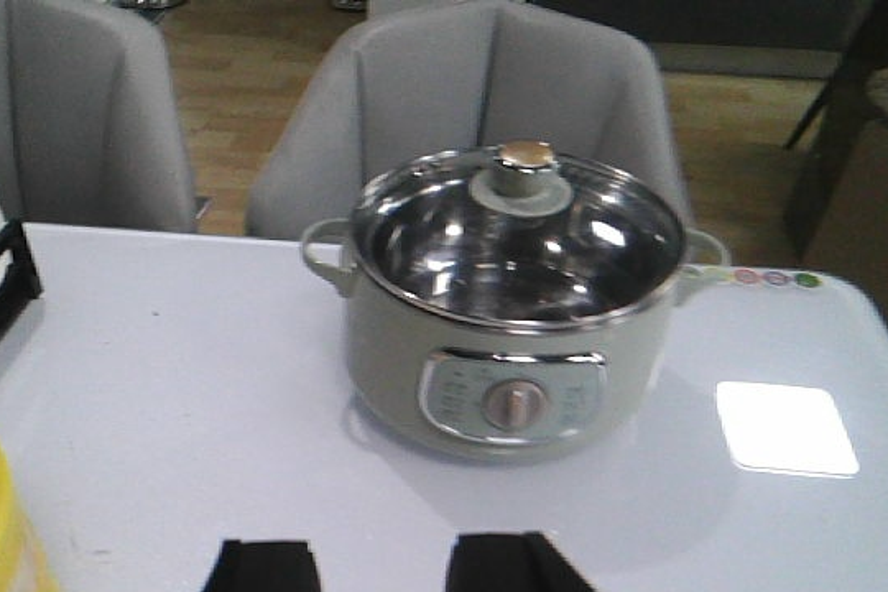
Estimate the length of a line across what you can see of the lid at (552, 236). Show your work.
Physical span ~ 23.5 cm
Edges: (352, 221), (683, 247)
Span in the image = sqrt((683 - 352)**2 + (247 - 221)**2) = 332 px
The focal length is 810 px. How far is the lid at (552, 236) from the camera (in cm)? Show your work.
Distance = focal length * physical span / span in the image = 810 * 23.5 / 332 = 57.3 cm
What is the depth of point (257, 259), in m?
0.802
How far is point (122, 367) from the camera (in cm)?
68.3
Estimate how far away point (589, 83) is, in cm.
86.7
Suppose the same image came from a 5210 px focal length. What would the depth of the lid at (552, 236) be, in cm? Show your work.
Distance = focal length * physical span / span in the image = 5210 * 23.5 / 332 = 368.8 cm
